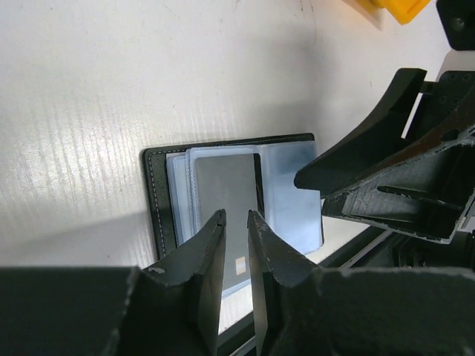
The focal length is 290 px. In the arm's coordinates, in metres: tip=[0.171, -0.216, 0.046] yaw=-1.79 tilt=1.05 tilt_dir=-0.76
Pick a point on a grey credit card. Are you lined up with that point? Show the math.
Grey credit card: at (230, 181)
Where the gripper would land if lowered vertically: (194, 209)
Gap right in the image ≈ 0.019 m
Gap up in the image ≈ 0.016 m
Image right, in the arm's axes = (cos(yaw), sin(yaw)) = (cos(-1.79), sin(-1.79)) = (-0.217, -0.976)
Image up, in the arm's axes = (-sin(yaw), cos(yaw)) = (0.976, -0.217)
Move = gap right × image right + gap up × image up = 0.019 × (-0.217, -0.976) + 0.016 × (0.976, -0.217) = (0.011, -0.022) m
Goal = tip + move = (0.171, -0.216) + (0.011, -0.022) = (0.182, -0.238) m
Length of the move = √(0.011² + (-0.022)²) = 0.025 m
Lined up (within 0.02 m)? 0.025 ≥ 0.02, so no
